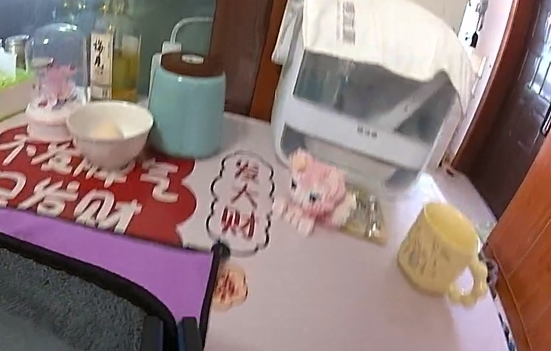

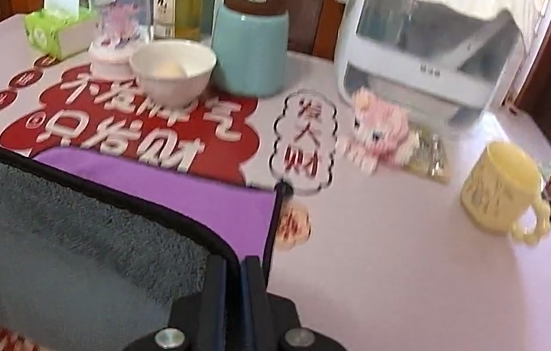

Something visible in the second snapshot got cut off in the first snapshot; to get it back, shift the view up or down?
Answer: down
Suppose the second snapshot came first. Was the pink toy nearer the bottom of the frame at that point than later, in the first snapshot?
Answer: no
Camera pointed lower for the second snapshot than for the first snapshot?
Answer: yes
